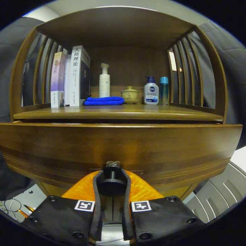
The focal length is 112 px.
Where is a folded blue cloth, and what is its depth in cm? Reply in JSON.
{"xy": [104, 99], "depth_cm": 37.2}
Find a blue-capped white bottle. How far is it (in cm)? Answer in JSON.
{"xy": [151, 91], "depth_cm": 41.9}
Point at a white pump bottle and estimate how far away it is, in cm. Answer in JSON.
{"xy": [104, 82], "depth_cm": 40.5}
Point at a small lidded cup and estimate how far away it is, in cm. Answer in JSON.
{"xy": [129, 95], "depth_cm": 42.5}
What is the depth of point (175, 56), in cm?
35.8
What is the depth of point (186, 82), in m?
0.34
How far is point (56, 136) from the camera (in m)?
0.14
